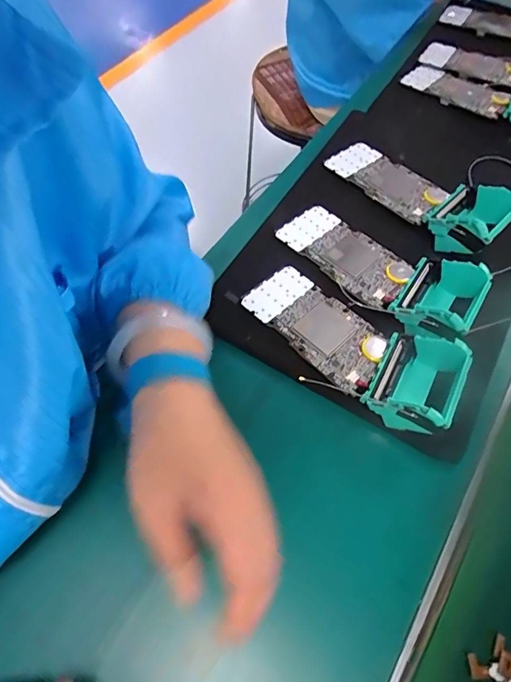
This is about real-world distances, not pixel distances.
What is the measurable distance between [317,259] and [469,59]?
41.4 centimetres

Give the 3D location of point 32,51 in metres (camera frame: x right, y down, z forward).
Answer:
(-0.085, -0.110, 0.157)

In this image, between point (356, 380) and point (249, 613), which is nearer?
point (249, 613)

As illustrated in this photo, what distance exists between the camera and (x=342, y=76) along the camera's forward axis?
769mm

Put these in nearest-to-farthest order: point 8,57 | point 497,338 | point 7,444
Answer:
point 8,57
point 7,444
point 497,338

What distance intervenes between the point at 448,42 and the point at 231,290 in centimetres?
53.6

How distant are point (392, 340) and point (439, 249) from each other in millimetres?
136

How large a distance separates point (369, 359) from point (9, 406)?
255mm

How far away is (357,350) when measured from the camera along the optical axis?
1.128ft

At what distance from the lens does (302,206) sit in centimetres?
42.8

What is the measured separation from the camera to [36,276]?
0.628 feet

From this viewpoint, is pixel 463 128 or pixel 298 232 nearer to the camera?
pixel 298 232

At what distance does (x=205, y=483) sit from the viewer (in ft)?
0.721

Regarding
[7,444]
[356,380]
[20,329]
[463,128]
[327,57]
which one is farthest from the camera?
[327,57]

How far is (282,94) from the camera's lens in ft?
3.151

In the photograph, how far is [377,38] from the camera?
25.19 inches

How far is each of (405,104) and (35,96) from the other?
526 millimetres

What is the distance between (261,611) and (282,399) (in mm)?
169

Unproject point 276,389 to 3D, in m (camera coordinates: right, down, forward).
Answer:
(0.018, 0.042, 0.354)

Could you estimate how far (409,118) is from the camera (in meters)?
0.544

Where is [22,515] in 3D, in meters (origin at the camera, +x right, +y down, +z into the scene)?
(-0.131, 0.098, 0.232)

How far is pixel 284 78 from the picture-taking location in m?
0.993

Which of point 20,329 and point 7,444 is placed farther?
point 7,444
